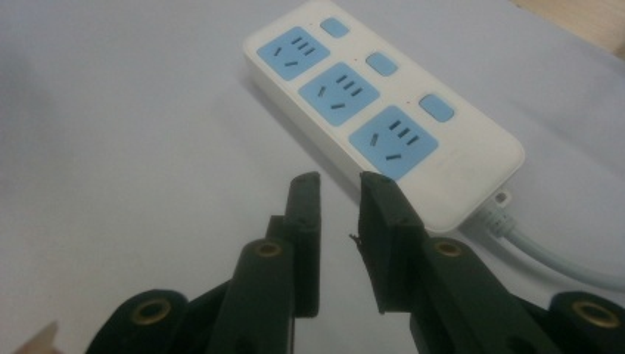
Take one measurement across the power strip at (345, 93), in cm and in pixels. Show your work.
Real span ≈ 16.4 cm
Endpoints: (261, 30), (485, 199)
Span in pixels = √((485 − 261)² + (199 − 30)²) = 281 px
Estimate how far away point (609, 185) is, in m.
0.183
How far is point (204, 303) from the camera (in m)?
0.063
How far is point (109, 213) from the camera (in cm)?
18.9
